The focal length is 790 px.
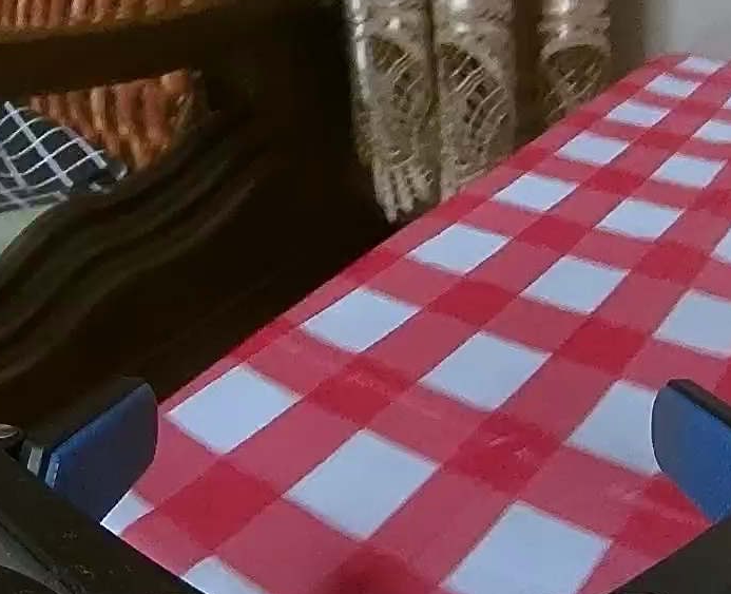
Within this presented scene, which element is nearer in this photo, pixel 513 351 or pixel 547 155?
pixel 513 351

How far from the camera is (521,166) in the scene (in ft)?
1.334

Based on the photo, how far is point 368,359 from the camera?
27.8cm

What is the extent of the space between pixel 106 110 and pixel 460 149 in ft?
1.318

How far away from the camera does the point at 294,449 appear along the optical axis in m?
0.242

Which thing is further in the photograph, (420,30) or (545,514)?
(420,30)

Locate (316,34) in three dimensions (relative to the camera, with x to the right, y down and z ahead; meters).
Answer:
(-0.045, -0.236, 0.686)

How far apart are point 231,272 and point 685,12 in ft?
1.495

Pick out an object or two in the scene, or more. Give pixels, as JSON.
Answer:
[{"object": "wooden bench", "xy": [6, 100]}]

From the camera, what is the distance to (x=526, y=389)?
25.5 centimetres

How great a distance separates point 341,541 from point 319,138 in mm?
557

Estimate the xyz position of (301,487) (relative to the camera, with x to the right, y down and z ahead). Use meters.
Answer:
(-0.019, 0.056, 0.228)

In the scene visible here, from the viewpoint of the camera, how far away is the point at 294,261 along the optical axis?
75.0 centimetres

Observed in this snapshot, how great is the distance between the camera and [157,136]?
2.415 feet

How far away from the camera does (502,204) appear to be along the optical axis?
36.9 cm

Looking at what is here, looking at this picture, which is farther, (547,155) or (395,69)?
(395,69)

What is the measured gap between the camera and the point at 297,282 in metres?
0.756

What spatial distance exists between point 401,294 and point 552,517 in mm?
126
